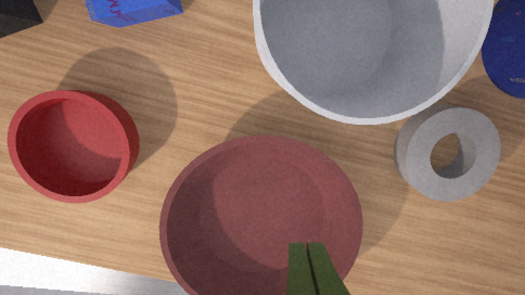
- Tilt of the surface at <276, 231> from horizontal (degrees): 0°
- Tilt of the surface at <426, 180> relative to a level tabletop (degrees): 0°
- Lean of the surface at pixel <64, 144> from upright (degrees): 90°
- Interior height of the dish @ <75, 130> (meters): 0.020 m
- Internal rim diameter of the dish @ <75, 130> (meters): 0.062 m
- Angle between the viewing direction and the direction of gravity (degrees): 15°
